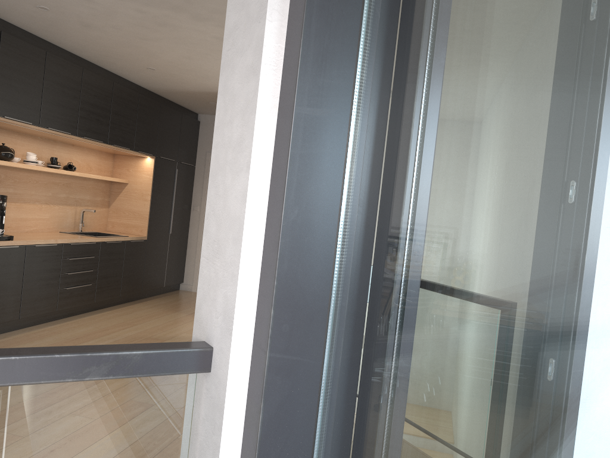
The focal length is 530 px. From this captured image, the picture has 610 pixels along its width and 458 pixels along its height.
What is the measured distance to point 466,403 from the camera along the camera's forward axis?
2.34 ft

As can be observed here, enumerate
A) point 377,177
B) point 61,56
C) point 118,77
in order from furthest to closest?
point 118,77 → point 61,56 → point 377,177

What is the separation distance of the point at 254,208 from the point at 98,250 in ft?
17.9

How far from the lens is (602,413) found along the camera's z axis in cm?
56

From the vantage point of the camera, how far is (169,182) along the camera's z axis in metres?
7.32

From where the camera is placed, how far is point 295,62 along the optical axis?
3.05ft

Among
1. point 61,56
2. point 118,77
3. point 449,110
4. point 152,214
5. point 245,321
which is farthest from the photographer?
point 152,214

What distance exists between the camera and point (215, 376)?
1.01 metres

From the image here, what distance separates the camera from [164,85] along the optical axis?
20.6 feet

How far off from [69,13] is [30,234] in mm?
2478

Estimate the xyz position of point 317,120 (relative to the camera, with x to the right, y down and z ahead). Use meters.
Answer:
(0.02, -0.19, 0.95)

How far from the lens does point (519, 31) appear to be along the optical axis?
688 mm

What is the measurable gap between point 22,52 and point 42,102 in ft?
1.52

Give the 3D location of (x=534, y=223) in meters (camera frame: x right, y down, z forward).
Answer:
(0.28, -0.01, 0.65)

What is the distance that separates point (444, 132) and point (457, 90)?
61 mm

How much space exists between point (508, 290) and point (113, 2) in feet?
12.5

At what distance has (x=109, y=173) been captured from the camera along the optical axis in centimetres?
696

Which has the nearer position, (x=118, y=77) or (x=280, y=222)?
(x=280, y=222)

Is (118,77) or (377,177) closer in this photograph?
(377,177)

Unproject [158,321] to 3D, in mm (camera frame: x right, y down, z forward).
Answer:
(-1629, 1032, 5883)

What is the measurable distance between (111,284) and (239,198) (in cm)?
574

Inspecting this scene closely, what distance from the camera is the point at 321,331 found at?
0.99 meters

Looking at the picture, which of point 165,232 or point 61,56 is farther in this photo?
point 165,232
